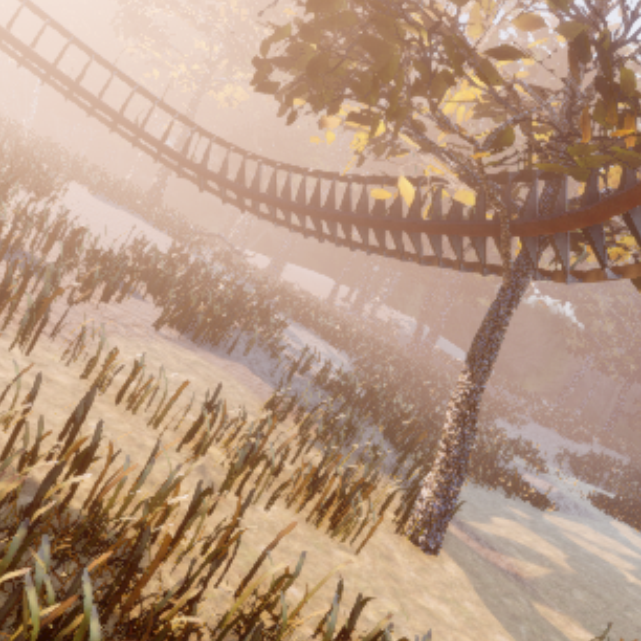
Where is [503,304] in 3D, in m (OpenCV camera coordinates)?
(3.84, -0.27, 14.20)

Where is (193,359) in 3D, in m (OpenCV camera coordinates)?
(-3.25, 1.06, 17.06)

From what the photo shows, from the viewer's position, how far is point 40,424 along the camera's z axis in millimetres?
7182

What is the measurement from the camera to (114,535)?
292 inches

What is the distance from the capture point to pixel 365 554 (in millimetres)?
11987

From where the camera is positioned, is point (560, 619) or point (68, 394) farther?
point (560, 619)

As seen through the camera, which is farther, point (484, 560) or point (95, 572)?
point (484, 560)

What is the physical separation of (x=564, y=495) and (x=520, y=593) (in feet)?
55.2

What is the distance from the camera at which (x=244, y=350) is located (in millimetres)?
22036

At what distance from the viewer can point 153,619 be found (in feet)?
19.0

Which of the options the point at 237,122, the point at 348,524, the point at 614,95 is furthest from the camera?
the point at 237,122

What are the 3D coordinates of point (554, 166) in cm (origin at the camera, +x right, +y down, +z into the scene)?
(383, -248, 1132)

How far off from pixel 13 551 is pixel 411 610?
24.2 feet

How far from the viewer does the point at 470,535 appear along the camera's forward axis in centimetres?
1748

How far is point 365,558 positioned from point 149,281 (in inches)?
547

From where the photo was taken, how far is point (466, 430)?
1429 cm

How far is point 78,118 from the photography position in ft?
209

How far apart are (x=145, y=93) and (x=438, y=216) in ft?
47.1

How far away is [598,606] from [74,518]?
1415 centimetres

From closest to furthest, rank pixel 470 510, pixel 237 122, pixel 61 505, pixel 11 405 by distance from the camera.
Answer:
pixel 61 505
pixel 11 405
pixel 470 510
pixel 237 122

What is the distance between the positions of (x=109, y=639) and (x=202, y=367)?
36.4ft

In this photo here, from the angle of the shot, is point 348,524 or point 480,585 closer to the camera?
point 348,524

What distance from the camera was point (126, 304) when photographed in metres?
18.2
